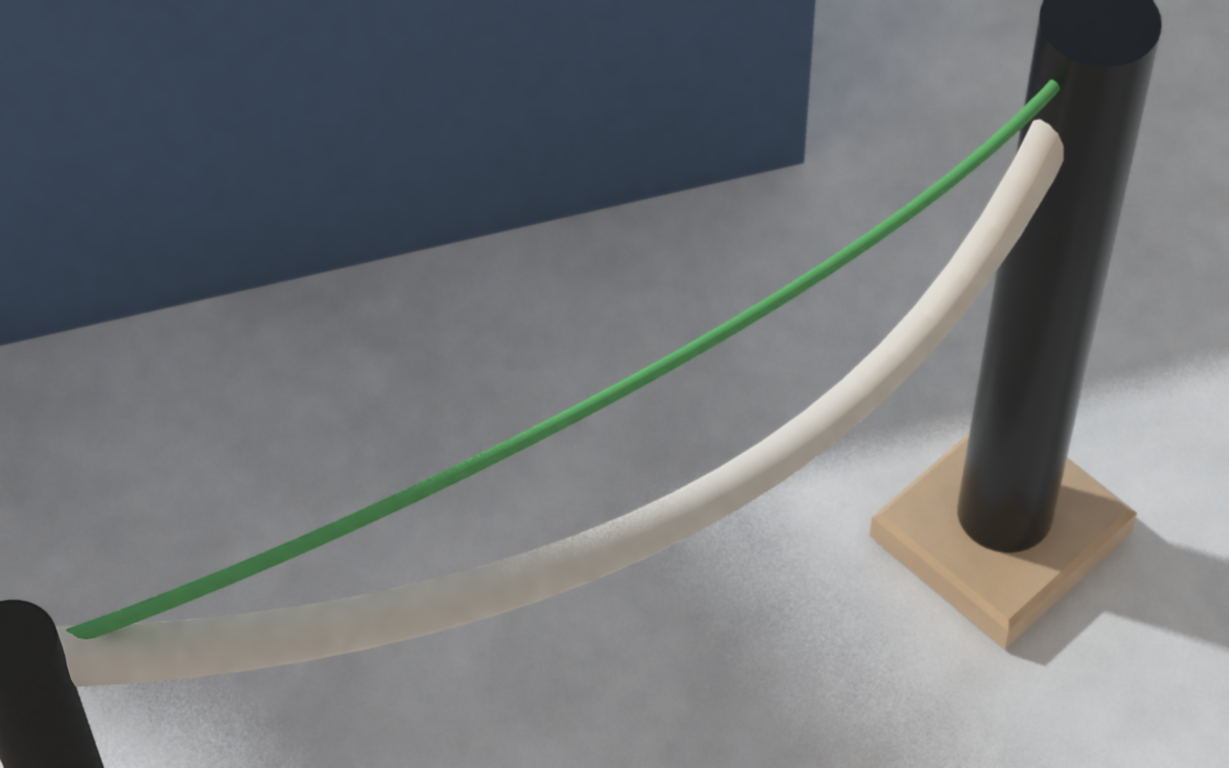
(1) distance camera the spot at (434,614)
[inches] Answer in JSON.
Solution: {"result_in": 24.2}
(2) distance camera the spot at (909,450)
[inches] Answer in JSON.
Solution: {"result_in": 35.6}
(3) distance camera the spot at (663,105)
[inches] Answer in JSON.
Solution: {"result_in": 36.4}
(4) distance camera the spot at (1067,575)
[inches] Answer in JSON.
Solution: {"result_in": 34.0}
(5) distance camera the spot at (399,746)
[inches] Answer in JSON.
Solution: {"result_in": 33.5}
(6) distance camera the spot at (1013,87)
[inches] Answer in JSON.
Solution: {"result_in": 38.8}
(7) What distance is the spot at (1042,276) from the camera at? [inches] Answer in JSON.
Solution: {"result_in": 29.7}
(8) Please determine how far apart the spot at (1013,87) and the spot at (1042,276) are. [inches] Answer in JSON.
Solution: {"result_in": 9.7}
